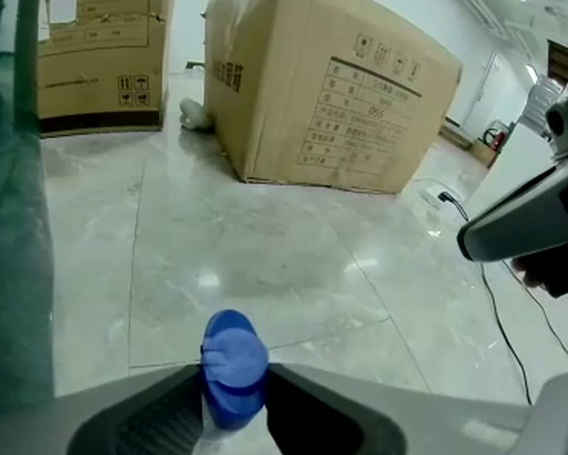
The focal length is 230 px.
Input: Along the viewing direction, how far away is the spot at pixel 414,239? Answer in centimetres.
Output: Roughly 58.2 centimetres.
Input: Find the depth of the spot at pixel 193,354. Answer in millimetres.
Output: Approximately 223 millimetres.
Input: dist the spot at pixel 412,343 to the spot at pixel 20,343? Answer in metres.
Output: ~0.498 metres
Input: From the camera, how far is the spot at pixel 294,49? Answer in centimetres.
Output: The depth is 37.0 centimetres.
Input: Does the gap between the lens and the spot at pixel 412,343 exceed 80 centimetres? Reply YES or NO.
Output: NO
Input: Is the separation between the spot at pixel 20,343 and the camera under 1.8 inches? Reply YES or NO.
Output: NO
